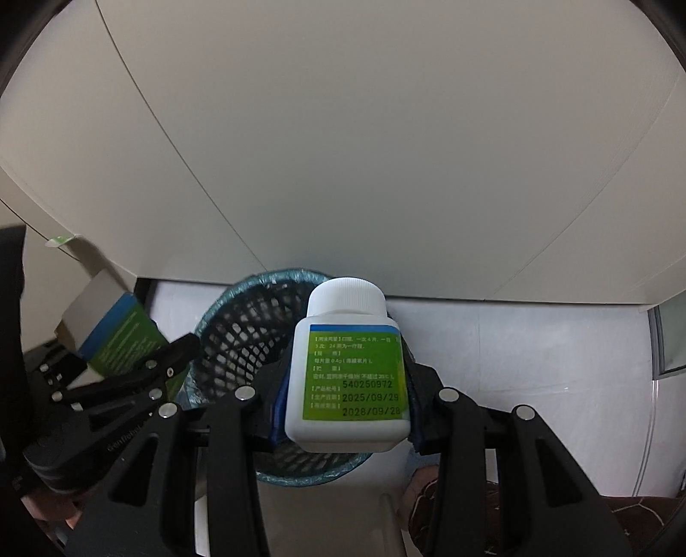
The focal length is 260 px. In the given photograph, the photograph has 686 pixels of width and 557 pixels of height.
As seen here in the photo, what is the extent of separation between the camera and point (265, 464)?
0.269m

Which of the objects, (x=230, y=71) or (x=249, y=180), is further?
(x=249, y=180)

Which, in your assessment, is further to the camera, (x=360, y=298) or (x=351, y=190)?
(x=351, y=190)

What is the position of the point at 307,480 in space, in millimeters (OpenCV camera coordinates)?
(-49, 234, 240)

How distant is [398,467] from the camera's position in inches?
17.05

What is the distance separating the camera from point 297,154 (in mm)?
179

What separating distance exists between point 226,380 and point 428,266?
1.132 ft

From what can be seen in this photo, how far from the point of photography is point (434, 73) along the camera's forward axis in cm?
10.6

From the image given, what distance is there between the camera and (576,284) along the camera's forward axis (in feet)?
1.113

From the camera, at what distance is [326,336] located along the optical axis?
0.297 feet

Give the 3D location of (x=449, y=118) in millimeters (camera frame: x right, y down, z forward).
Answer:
(62, -100, 133)

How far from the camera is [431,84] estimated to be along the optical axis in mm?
113

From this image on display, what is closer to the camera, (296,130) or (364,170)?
(296,130)

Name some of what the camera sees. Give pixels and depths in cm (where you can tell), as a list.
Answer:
- carton [110, 338]
- white pill bottle [344, 378]: 7.9 cm
- black mesh bin [245, 333]

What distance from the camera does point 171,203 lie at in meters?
0.243

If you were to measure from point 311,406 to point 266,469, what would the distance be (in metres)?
0.286

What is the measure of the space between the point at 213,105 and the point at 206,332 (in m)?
0.288

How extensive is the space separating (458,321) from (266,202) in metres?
0.456
